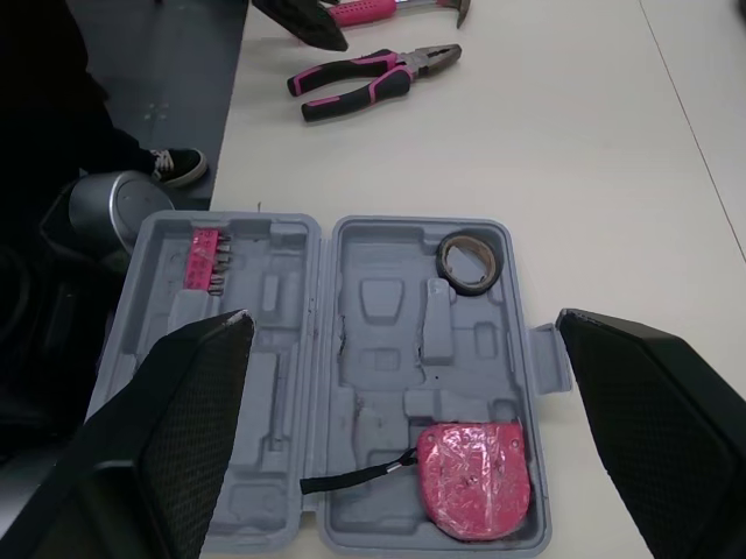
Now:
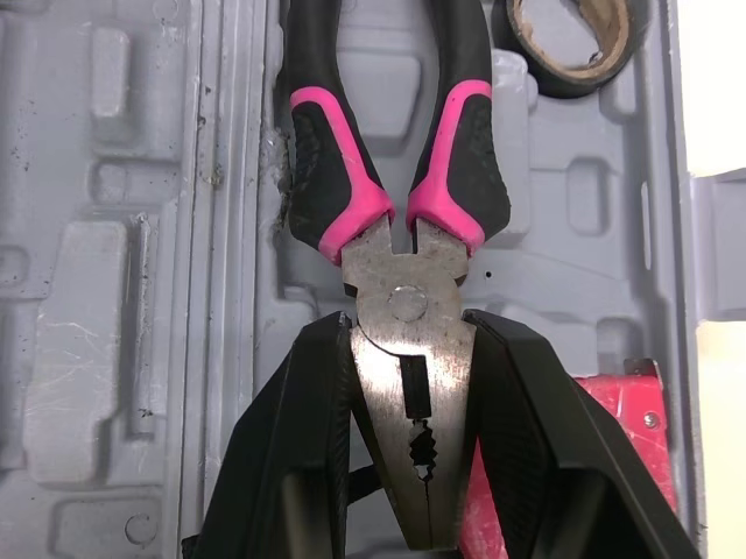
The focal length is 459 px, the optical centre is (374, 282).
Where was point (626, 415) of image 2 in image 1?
[501, 439]
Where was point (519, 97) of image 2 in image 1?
[445, 297]
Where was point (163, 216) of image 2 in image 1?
[292, 350]
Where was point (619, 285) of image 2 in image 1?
[503, 382]
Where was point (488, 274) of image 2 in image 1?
[437, 377]
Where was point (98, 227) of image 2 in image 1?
[265, 355]
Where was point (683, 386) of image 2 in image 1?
[532, 427]
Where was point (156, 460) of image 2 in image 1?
[282, 459]
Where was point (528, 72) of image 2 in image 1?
[450, 286]
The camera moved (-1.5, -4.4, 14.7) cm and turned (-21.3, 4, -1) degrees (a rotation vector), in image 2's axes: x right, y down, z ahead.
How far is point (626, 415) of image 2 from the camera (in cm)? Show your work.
In image 1: (501, 439)
Lens distortion: small
With the camera's turn undone = (501, 439) rotated by (21.3, -4, 1) degrees = (460, 263)
Disparity in x = 460 − 626 = -166 px
Pixels from centre = 460 − 374 = 86 px
Depth = (focal length × move right − pixels from centre × move ahead) / disparity = (459 × (-1.5) − 86 × 14.7) / (-166) = (-688.5 − 1264.2) / (-166) = -1952.7 / (-166) = 11.8 cm
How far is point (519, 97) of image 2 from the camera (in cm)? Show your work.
In image 1: (445, 297)
Lens distortion: small
With the camera's turn undone = (445, 297) rotated by (21.3, -4, 1) degrees = (417, 122)
Disparity in x = 417 − 519 = -102 px
Pixels from centre = 417 − 374 = 43 px
Depth = (focal length × move right − pixels from centre × move ahead) / disparity = (459 × (-1.5) − 43 × 14.7) / (-102) = (-688.5 − 632.1) / (-102) = -1320.6 / (-102) = 12.9 cm
